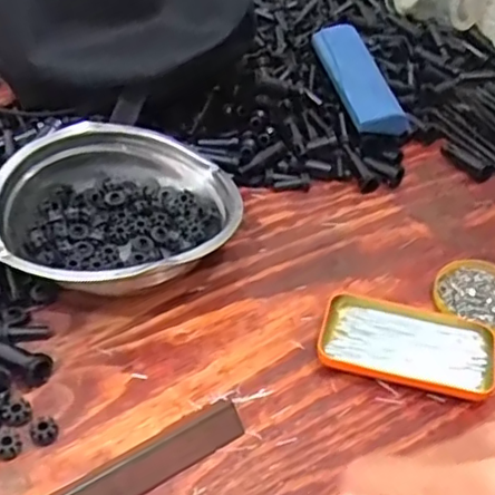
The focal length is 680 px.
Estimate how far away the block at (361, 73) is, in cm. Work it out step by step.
Edge pixels: (328, 27), (390, 135)
True span ≈ 14.4 cm
Span in the image = √((390 - 328)² + (135 - 27)²) = 125 px
Distance from the camera = focal length × true span / span in the image = 680 × 14.4 / 125 = 78.3 cm
